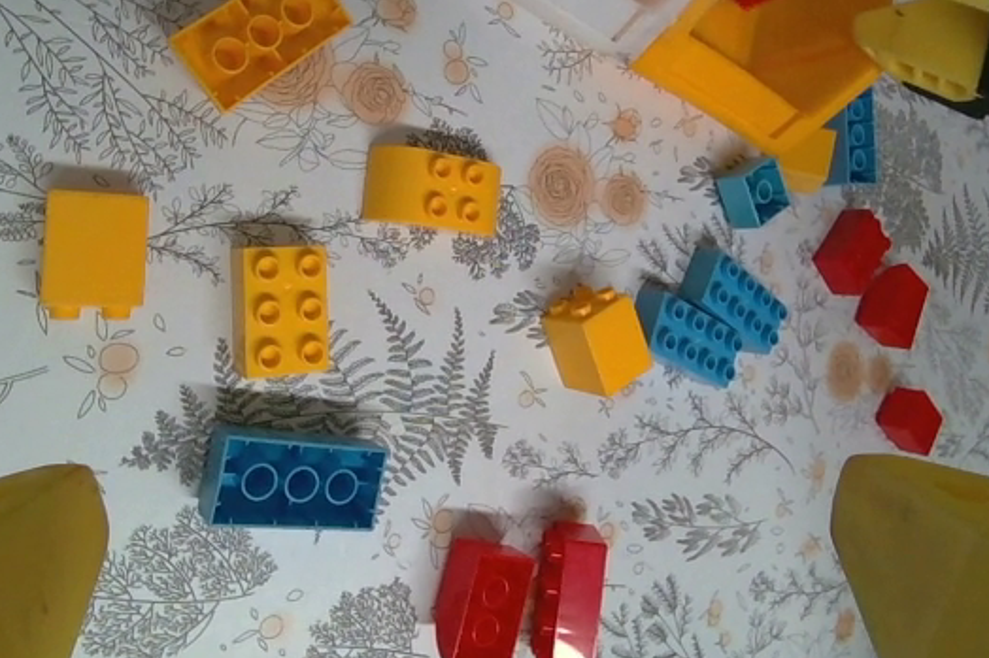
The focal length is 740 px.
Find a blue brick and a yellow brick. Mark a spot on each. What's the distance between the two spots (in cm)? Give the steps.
Blue brick: at (268, 477), depth ≈ 26.6 cm
Yellow brick: at (282, 325), depth ≈ 27.1 cm
Difference in the image plane ≈ 5.5 cm
Depth difference = 27.1 - 26.6 = 0.5 cm
Distance = √(difference in the image plane² + depth difference²) = √(5.5² + 0.5²) = 5.5 cm
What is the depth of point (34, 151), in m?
0.249
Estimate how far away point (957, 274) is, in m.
0.558
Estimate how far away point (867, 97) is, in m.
0.464
